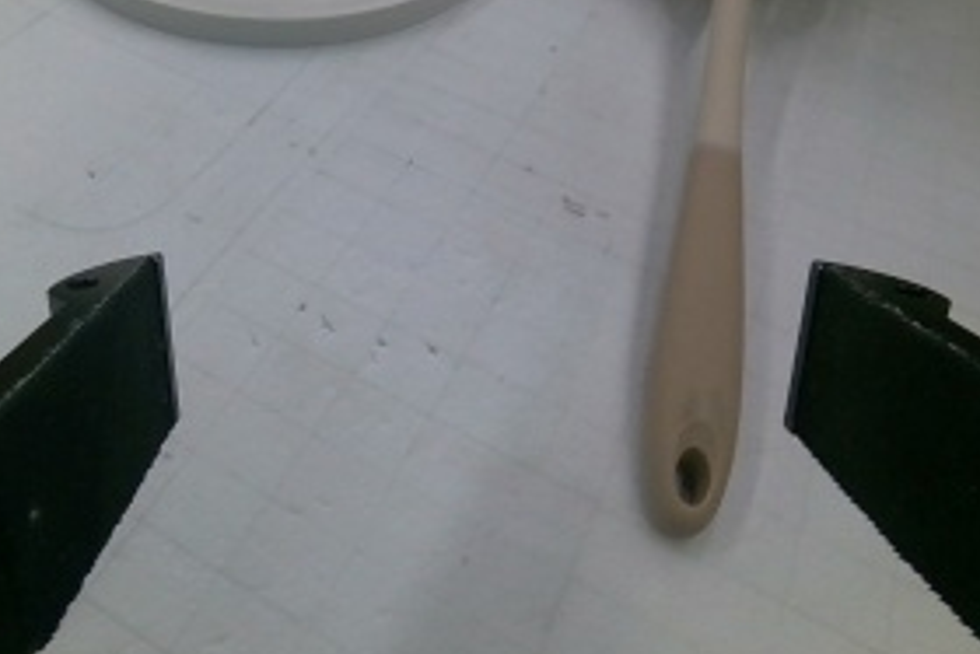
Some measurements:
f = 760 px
Question: Teleop here, how wide is the handle at x=691, y=414 so I can set the jaws?
Answer: About 2.1 cm.

Question: Along the viewing direction, how far away is the handle at x=691, y=414?
Answer: About 19.3 cm.

